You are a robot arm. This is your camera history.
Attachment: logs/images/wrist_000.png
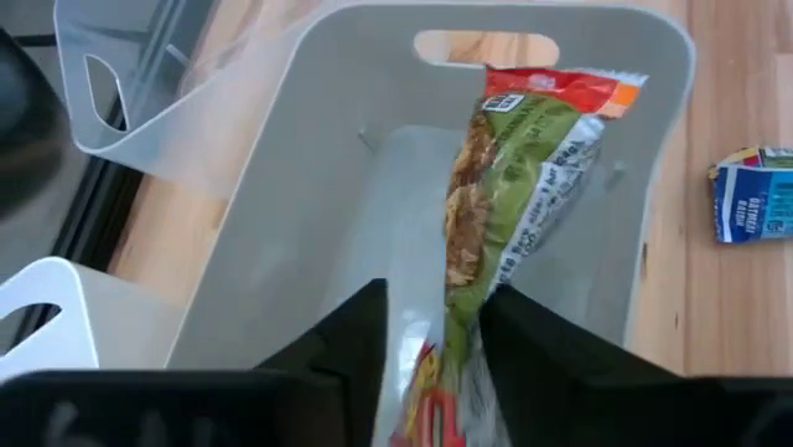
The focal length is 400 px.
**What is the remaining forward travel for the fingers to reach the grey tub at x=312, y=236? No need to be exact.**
3 inches

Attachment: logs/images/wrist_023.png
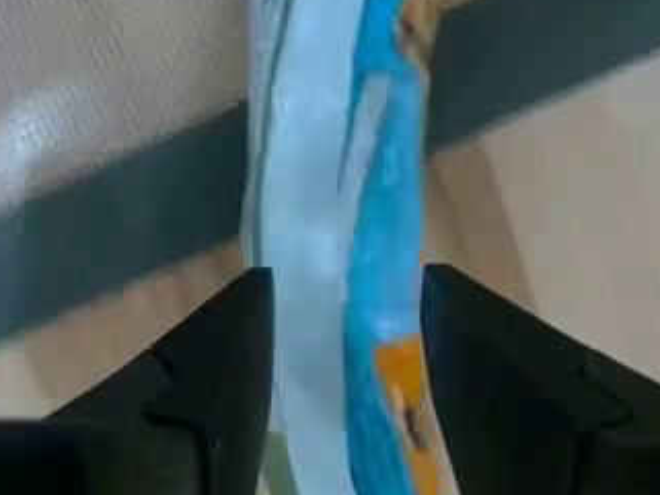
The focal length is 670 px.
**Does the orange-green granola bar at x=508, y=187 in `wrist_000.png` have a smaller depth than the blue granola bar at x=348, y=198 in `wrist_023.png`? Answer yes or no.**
yes

